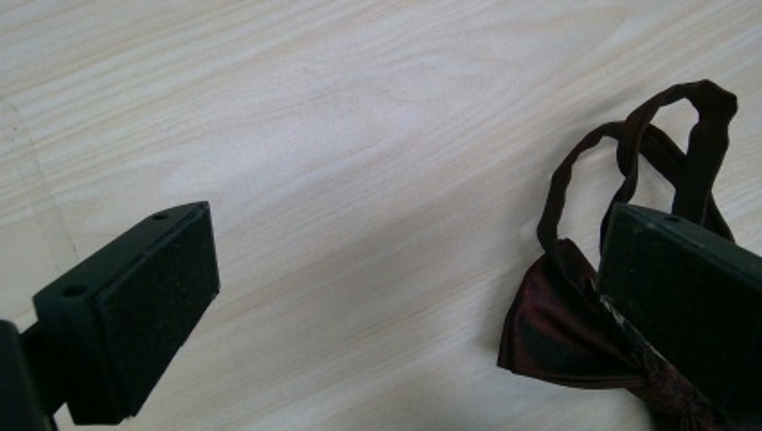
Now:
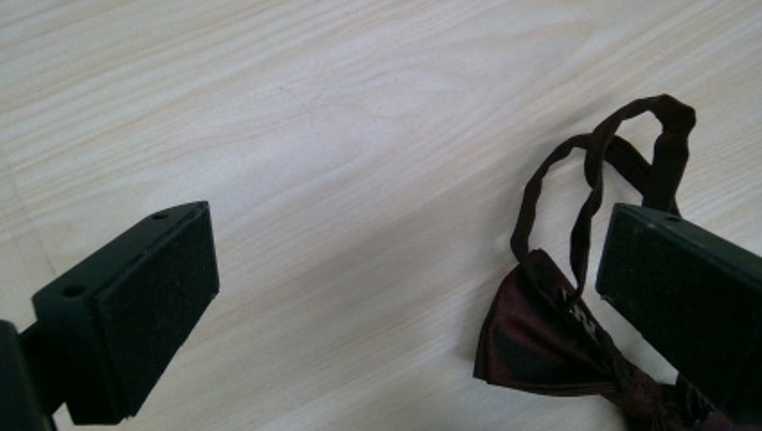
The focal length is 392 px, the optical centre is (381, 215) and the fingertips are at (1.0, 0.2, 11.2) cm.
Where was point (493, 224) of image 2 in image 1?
[519, 212]
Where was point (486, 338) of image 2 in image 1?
[510, 327]
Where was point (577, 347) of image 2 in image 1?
[605, 339]
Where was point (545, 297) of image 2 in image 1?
[574, 286]
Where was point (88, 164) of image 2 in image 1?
[111, 142]
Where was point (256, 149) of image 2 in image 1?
[279, 131]
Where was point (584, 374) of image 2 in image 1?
[611, 367]
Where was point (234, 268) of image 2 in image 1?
[255, 249]
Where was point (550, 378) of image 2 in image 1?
[576, 369]
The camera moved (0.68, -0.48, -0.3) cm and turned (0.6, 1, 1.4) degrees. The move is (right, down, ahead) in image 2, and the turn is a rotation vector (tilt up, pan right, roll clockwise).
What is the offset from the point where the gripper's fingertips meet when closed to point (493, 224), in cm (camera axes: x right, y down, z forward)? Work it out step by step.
Same point in image 1: (519, 212)
Lens distortion: small
Without the rotation = (519, 212) rotated by (-0.6, -1, -1.4) degrees = (511, 213)
Disparity in x = 511 - 493 = 18 px
Pixels from centre = 511 - 381 = 130 px
Depth = (focal length × move right - pixels from centre × move ahead) / disparity = (392 × 0.68 - 130 × (-0.3)) / 18 = (266.56 - (-39)) / 18 = 305.56 / 18 = 17.0 cm
Right of the camera = (x - centre x) × depth / focal length = (493 - 381) × 17.0 / 392 = 4.9 cm
Down from the camera = (y - centre y) × depth / focal length = (224 - 215) × 17.0 / 392 = 0.4 cm
Offset = (right, down, depth) - fingertips = (4.9, 0.4, 17.0) - (1.0, 0.2, 11.2) = (3.9, 0.2, 5.8) cm
Between the fingers? no
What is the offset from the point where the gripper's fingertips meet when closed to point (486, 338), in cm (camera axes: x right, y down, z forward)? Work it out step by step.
Same point in image 1: (510, 327)
Lens distortion: small
Without the rotation = (510, 327) rotated by (-0.6, -1, -1.4) degrees = (506, 328)
Disparity in x = 506 - 486 = 20 px
Pixels from centre = 506 - 381 = 125 px
Depth = (focal length × move right - pixels from centre × move ahead) / disparity = (392 × 0.68 - 125 × (-0.3)) / 20 = (266.56 - (-37.5)) / 20 = 304.06 / 20 = 15.2 cm
Right of the camera = (x - centre x) × depth / focal length = (486 - 381) × 15.2 / 392 = 4.1 cm
Down from the camera = (y - centre y) × depth / focal length = (338 - 215) × 15.2 / 392 = 4.8 cm
Offset = (right, down, depth) - fingertips = (4.1, 4.8, 15.2) - (1.0, 0.2, 11.2) = (3.1, 4.6, 4.0) cm
Between the fingers? no
